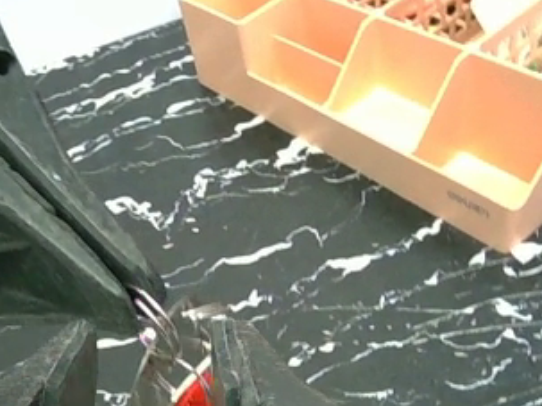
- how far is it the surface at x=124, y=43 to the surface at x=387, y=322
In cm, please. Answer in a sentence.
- The distance separating the surface at x=124, y=43 and the surface at x=387, y=322 is roughly 43.4 centimeters.
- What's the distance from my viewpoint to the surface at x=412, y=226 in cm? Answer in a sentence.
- Relative to the camera, the surface at x=412, y=226 sits at a depth of 49.6 centimeters.
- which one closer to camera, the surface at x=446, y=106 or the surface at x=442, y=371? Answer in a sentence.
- In this photo, of the surface at x=446, y=106 and the surface at x=442, y=371, the one closer to the camera is the surface at x=442, y=371.
